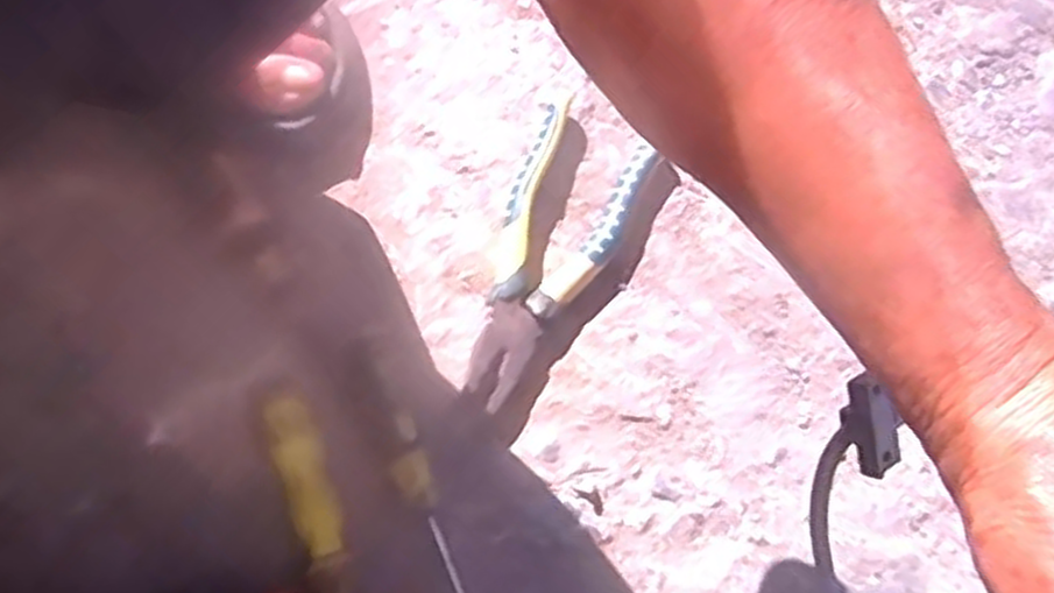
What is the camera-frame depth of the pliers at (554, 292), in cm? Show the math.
Edge pixels: (568, 99), (493, 417)
True size across the line of sight: about 18.8 cm
Size in pixels = sqrt((568 - 493)^2 + (417 - 99)^2) = 327 px
Focal length: about 910 px
Depth = focal length * true size / size in pixels = 910 * 18.8 / 327 = 52.3 cm
